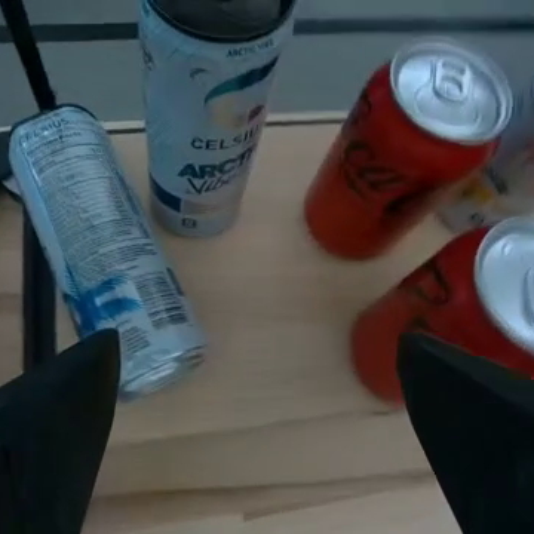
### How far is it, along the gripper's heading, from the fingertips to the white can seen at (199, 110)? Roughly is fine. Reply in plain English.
The forward distance from the fingertips along the approach axis to the white can seen at (199, 110) is 0.09 m.

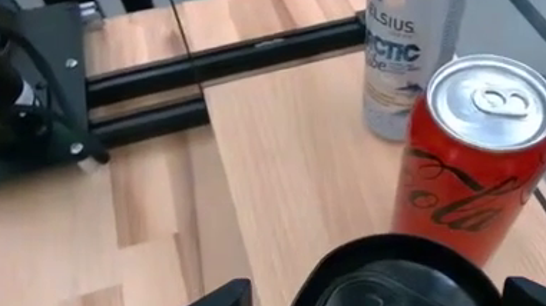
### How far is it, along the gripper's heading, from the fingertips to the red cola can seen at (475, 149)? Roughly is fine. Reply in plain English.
The forward distance from the fingertips along the approach axis to the red cola can seen at (475, 149) is 0.09 m.

